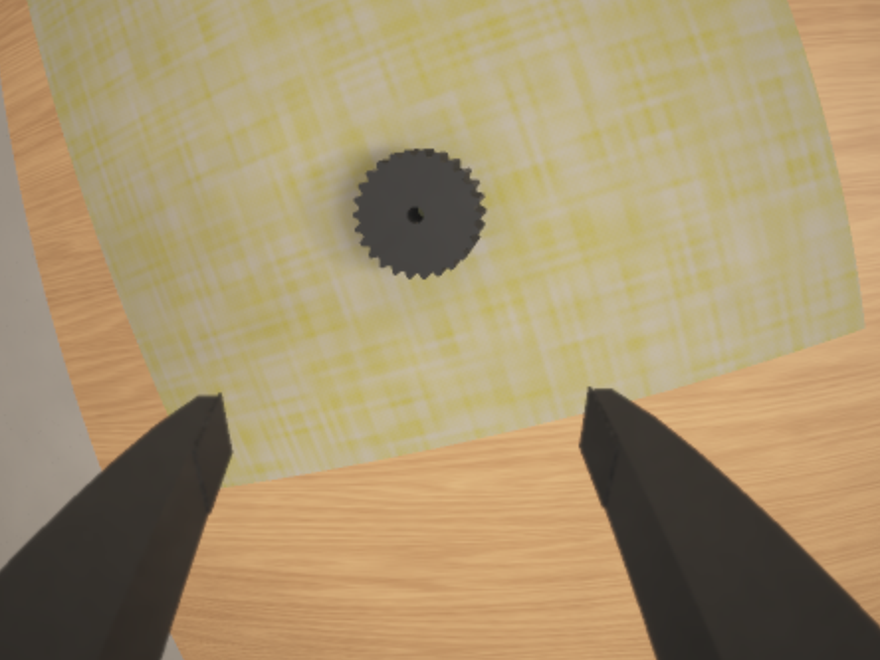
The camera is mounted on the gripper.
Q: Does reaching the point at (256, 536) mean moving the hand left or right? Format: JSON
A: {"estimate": "left"}
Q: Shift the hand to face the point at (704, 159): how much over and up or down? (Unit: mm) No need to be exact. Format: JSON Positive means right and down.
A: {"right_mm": 126, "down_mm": -26}
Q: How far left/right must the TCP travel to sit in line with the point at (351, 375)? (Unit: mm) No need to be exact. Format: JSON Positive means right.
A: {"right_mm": -23}
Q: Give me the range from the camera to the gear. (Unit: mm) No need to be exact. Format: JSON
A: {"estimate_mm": 254}
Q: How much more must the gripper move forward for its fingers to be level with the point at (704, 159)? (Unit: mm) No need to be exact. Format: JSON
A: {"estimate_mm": 145}
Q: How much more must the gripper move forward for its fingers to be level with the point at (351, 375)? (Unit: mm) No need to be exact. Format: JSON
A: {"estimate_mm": 165}
